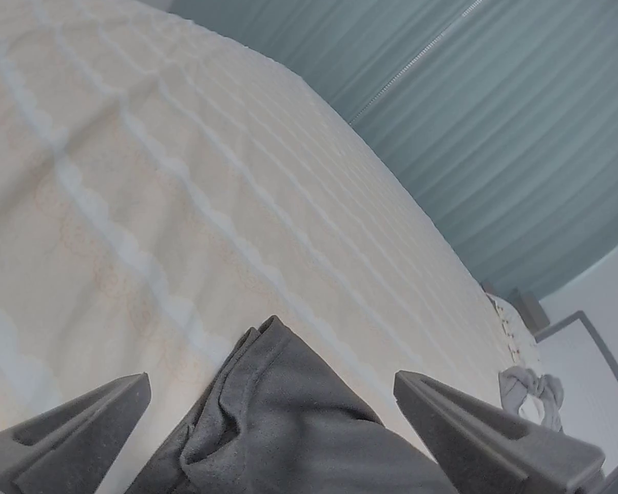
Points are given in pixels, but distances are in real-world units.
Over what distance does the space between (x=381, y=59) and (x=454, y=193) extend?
2.803 ft

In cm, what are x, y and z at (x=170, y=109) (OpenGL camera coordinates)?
(-12.9, 13.3, -21.4)

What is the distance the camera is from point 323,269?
0.25 metres

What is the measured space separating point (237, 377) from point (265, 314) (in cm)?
5.4

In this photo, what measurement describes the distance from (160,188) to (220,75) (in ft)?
1.09

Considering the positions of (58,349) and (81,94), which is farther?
(81,94)

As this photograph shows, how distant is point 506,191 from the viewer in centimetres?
136.2

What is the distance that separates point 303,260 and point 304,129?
38.1 centimetres

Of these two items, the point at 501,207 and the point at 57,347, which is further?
the point at 501,207

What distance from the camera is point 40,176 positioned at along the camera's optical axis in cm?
9.5

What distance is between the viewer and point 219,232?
0.582ft

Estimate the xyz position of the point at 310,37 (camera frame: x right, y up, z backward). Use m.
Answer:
(0.044, 1.223, -1.319)

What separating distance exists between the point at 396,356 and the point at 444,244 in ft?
3.31

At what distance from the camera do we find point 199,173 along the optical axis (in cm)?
19.6

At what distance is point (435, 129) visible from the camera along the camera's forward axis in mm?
1361

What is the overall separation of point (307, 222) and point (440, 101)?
146.0 centimetres

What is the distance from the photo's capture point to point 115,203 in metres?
0.13

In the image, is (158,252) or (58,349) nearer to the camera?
(58,349)

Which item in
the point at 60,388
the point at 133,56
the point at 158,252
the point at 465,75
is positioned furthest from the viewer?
the point at 465,75

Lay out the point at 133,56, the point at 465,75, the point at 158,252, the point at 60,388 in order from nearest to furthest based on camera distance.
1. the point at 60,388
2. the point at 158,252
3. the point at 133,56
4. the point at 465,75

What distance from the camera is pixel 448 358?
372 millimetres

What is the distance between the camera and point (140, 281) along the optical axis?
0.380ft

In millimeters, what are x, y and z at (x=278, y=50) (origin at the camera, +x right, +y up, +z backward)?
(-152, 1204, -1395)
